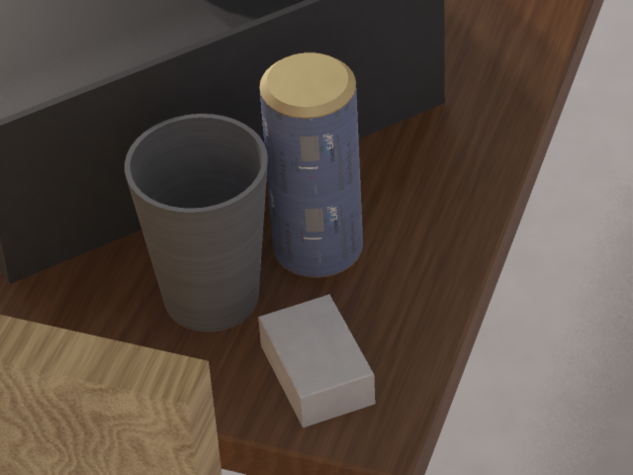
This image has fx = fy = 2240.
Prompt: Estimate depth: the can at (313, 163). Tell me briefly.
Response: About 124 cm from the camera.

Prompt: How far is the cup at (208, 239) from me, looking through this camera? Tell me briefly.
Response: 122 cm, roughly.

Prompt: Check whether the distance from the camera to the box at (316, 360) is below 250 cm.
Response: yes

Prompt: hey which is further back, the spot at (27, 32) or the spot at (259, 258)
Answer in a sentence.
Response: That's the spot at (27, 32).

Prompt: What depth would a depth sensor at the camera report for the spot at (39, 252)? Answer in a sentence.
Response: That's 131 cm.

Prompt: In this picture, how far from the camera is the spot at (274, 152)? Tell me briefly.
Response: Roughly 124 cm from the viewpoint.

